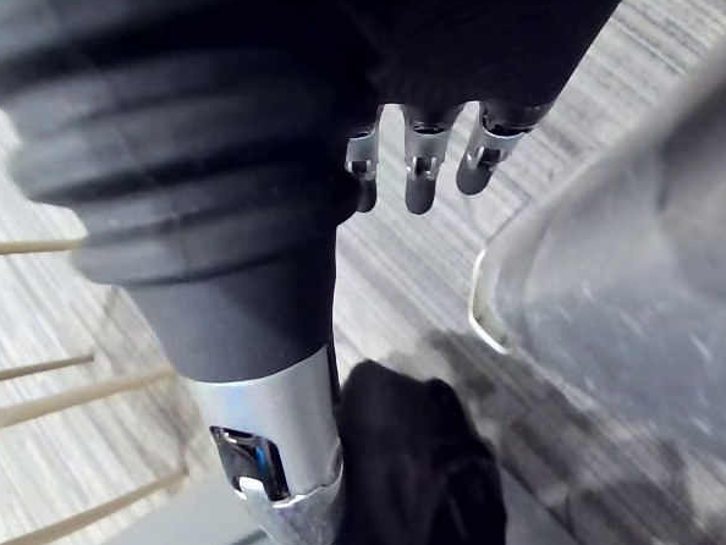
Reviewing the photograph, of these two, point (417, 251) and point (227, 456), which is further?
point (417, 251)

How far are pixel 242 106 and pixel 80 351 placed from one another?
121.4cm

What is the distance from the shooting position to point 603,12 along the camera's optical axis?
74mm

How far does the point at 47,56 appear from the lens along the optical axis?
0.135 ft

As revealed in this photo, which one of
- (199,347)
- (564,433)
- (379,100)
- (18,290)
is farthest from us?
(18,290)

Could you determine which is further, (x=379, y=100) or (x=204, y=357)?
(x=379, y=100)

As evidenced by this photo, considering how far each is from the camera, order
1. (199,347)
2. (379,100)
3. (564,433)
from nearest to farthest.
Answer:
(199,347), (379,100), (564,433)

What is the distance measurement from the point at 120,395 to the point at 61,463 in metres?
0.489

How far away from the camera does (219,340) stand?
61mm

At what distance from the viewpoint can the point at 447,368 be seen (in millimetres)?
560

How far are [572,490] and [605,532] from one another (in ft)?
0.220

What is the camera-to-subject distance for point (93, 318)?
929 millimetres

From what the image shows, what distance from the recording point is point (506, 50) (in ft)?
0.253

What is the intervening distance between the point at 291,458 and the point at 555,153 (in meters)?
0.502

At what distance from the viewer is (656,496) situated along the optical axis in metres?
0.464

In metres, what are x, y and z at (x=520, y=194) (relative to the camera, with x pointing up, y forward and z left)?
(0.098, 0.491, -0.202)

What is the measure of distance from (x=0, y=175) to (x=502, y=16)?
1391 mm

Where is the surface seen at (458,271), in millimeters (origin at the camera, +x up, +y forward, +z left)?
(0, 536, -137)

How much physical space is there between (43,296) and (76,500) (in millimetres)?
676

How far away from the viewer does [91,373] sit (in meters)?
0.976

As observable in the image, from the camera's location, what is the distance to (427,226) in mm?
550

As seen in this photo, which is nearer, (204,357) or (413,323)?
(204,357)

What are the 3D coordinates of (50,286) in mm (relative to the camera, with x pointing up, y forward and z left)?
(-39, 993, 839)
